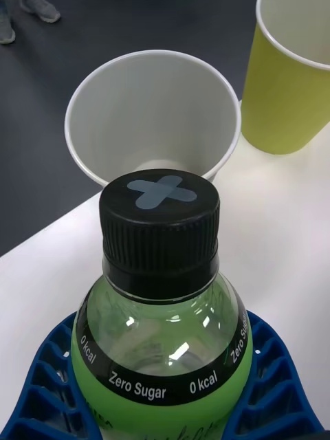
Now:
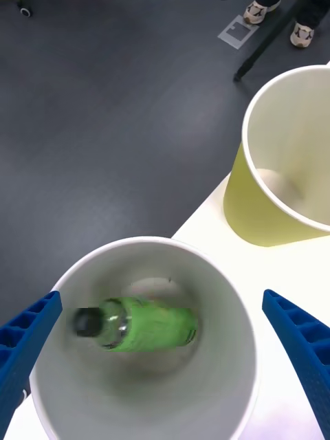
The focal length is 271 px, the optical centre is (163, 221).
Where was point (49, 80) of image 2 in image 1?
[109, 53]
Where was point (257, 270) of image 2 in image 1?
[259, 170]
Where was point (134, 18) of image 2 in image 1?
[195, 11]
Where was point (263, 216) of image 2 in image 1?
[265, 77]
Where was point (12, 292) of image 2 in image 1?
[39, 224]
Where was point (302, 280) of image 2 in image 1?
[298, 185]
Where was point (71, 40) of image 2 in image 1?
[135, 22]
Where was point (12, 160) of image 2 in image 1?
[63, 114]
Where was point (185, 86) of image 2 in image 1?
[231, 74]
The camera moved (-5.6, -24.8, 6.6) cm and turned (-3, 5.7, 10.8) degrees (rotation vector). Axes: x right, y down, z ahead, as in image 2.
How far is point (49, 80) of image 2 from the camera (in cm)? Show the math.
In image 1: (109, 53)
Lens distortion: small
Corrected for the turn = (109, 53) rotated by (3, -5.7, -10.8) degrees = (44, 44)
Shift in y = 44 - 80 = -36 px
Pixels from centre = 44 - 221 = -177 px
Depth = (focal length * move down - pixels from centre * move ahead) / shift = (271 * (-24.8) - (-177) * 6.6) / (-36) = (-6720.8 - (-1168.2)) / (-36) = -5552.6 / (-36) = 154.2 cm
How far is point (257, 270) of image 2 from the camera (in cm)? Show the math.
In image 1: (259, 170)
Lens distortion: small
Corrected for the turn = (259, 170) rotated by (3, -5.7, -10.8) degrees = (218, 142)
Shift in y = 142 - 270 = -128 px
Pixels from centre = 142 - 221 = -79 px
Depth = (focal length * move down - pixels from centre * move ahead) / shift = (271 * (-24.8) - (-79) * 6.6) / (-128) = (-6720.8 - (-521.4)) / (-128) = -6199.4 / (-128) = 48.4 cm
